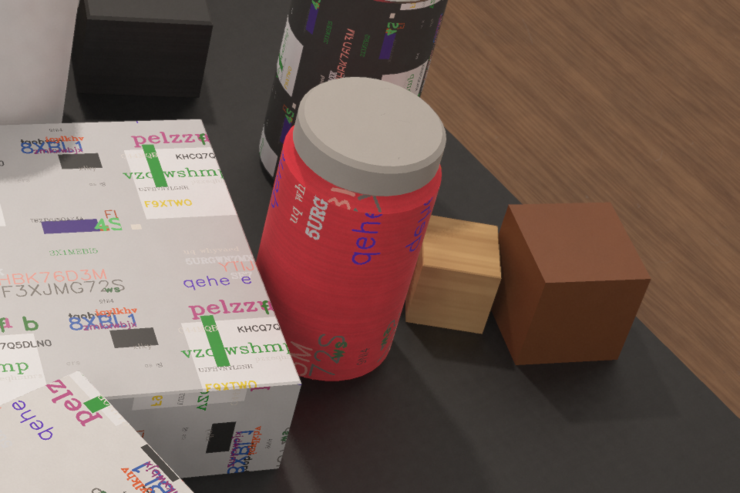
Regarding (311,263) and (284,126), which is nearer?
(311,263)

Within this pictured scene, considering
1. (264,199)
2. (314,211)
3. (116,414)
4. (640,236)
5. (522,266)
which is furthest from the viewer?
(640,236)

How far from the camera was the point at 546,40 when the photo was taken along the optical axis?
2.319 metres

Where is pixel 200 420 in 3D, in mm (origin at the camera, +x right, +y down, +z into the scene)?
(-63, 65, 723)

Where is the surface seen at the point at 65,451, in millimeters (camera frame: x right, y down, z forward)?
(-102, 69, 649)

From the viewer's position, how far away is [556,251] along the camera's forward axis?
2.677ft

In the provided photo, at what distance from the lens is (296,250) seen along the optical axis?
2.473 ft

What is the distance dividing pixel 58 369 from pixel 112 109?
22.6cm

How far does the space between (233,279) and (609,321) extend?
0.171m

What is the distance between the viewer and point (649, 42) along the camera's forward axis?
7.752 ft

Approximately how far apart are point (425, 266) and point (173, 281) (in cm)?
11.8

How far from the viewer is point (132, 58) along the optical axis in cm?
89.7

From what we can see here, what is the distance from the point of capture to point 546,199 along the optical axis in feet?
6.849

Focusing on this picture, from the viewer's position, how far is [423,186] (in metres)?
0.740

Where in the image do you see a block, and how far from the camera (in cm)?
(566, 283), 80.3 cm

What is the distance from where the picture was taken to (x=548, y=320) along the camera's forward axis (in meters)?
0.817

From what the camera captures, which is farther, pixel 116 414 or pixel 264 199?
pixel 264 199

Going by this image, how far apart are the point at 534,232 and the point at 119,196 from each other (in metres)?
0.176
